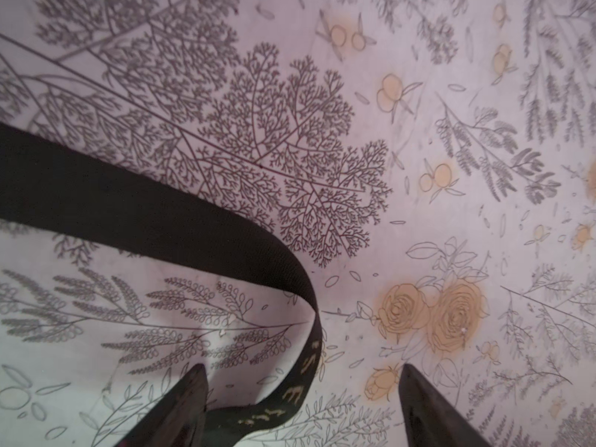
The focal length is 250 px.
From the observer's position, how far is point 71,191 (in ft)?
0.265

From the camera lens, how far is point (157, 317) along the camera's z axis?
9.3 cm

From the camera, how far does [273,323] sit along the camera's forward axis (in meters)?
0.107

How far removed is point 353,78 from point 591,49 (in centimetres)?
15.9

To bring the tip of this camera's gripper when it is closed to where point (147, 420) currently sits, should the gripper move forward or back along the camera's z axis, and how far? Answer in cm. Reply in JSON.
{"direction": "back", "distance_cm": 2.5}

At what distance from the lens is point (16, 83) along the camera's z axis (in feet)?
0.246

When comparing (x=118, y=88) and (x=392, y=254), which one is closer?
(x=118, y=88)

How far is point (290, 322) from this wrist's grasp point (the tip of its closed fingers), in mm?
23

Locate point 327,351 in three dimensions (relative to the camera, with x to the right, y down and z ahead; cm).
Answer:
(1.4, 5.8, 11.8)

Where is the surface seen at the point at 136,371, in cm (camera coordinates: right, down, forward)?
(-6.0, 5.2, 9.3)

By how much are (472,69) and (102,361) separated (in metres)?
0.196

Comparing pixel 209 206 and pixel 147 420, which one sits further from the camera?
pixel 209 206

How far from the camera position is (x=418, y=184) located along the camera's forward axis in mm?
121

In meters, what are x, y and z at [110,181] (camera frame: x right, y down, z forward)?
(-0.060, -0.013, 0.083)

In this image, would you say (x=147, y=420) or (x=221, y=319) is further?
(x=221, y=319)

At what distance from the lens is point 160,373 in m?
0.096

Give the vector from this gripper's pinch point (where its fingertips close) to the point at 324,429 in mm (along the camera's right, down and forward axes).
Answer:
(12, 43, 31)

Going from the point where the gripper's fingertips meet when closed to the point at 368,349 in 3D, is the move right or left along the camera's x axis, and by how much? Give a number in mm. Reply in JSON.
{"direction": "right", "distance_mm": 35}

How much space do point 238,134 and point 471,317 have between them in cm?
16.1

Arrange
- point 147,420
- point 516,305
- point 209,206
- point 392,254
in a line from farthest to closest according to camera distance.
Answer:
point 516,305, point 392,254, point 209,206, point 147,420

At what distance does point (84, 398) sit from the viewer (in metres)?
0.089

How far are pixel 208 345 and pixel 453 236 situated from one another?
0.131 metres

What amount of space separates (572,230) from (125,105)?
0.259 m

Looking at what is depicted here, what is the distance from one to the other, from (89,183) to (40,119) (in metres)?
0.020

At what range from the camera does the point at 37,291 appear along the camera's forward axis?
0.082m

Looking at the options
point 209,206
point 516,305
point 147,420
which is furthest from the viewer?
point 516,305

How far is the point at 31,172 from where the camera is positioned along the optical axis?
77 millimetres
